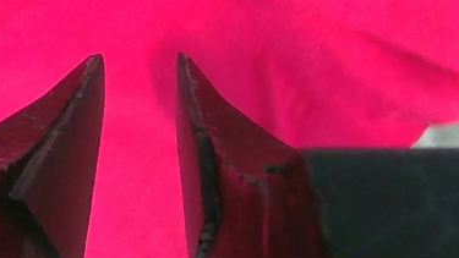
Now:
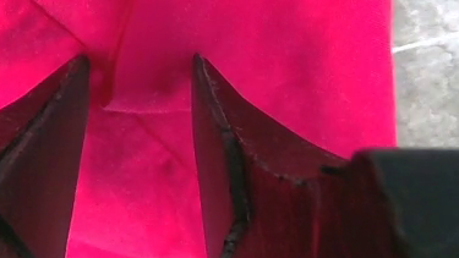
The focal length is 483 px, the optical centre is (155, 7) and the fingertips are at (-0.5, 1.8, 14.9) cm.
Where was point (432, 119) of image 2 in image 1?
out of view
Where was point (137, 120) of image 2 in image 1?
[237, 2]
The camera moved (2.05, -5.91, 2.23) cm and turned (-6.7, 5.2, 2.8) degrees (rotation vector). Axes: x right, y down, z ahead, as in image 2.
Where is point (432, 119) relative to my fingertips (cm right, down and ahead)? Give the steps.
Match in image 1: out of view, so can't triangulate
Depth ~ 18.3 cm
Right of the camera = (x - centre x) * depth / focal length = (432 - 155) * 18.3 / 483 = 10.5 cm
Down from the camera = (y - centre y) * depth / focal length = (119 - 7) * 18.3 / 483 = 4.2 cm
Offset = (right, down, depth) - fingertips = (10.5, 4.2, 18.3) - (-0.5, 1.8, 14.9) = (11.0, 2.4, 3.4) cm
Is that point where the fingertips would close? no
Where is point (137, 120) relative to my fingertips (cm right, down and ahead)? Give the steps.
Match in image 1: (237, 2)
Lens distortion: small
With the camera's turn undone = (237, 2) rotated by (6.7, -5.2, -2.8) degrees = (191, -57)
Parallax in y = -57 - 120 = -177 px
Pixels from centre = -57 - 7 = -64 px
Depth = (focal length * move down - pixels from centre * move ahead) / parallax = (483 * (-5.91) - (-64) * 2.23) / (-177) = (-2854.53 - (-142.72)) / (-177) = -2711.81 / (-177) = 15.3 cm
Right of the camera = (x - centre x) * depth / focal length = (137 - 155) * 15.3 / 483 = -0.6 cm
Down from the camera = (y - centre y) * depth / focal length = (120 - 7) * 15.3 / 483 = 3.6 cm
Offset = (right, down, depth) - fingertips = (-0.6, 3.6, 15.3) - (-0.5, 1.8, 14.9) = (-0.1, 1.8, 0.4) cm
Is that point where the fingertips would close? maybe
